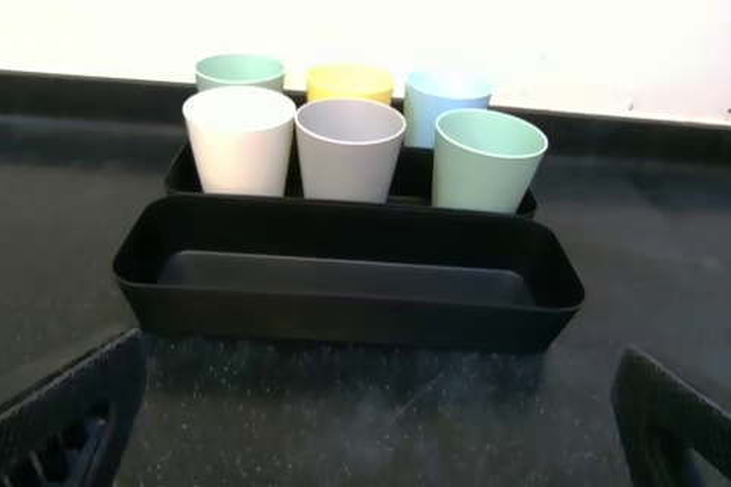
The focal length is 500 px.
**Question:** how much further does the gripper need to advance to be level with the black tray at 264,267
In inches, please. Number only.
**Answer:** 8.7

**Question:** Before grasping the yellow cup, does the gripper need to go left? Yes or no?
**Answer:** yes

**Question:** How far forward is the yellow cup, measured from the fingertips along where the gripper points in inches? Number only.
**Answer:** 14.8

